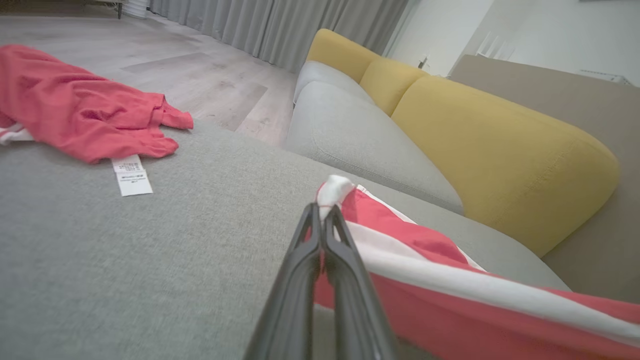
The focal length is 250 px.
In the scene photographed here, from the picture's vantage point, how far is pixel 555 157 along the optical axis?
0.640 m

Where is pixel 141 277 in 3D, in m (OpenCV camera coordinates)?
(-0.131, 0.064, 0.175)

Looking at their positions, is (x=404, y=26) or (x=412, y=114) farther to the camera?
(x=404, y=26)

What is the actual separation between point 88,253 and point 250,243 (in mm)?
121

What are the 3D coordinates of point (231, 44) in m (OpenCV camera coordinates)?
(-1.217, -1.996, 3.272)

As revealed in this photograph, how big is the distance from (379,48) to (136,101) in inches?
147.44

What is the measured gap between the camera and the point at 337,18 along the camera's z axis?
3.174 meters

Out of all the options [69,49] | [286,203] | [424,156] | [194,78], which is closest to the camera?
[286,203]

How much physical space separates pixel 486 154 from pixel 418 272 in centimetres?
89.3

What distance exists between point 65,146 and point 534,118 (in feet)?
3.521

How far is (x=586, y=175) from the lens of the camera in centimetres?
63.6

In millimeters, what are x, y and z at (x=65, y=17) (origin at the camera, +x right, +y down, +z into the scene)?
(-1856, -1264, 1625)

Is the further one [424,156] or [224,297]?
[424,156]

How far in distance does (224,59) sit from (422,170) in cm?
247.0

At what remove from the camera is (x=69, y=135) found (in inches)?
9.06

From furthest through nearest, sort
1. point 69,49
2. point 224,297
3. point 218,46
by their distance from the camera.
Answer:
point 218,46, point 69,49, point 224,297

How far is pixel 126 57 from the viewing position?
147.8 cm

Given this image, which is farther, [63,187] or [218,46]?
[218,46]

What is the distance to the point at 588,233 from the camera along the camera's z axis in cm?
72.9

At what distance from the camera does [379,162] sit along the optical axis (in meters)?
0.700

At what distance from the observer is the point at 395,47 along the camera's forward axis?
2.976m

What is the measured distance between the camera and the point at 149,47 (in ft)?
5.933

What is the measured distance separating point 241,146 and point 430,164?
0.761 m
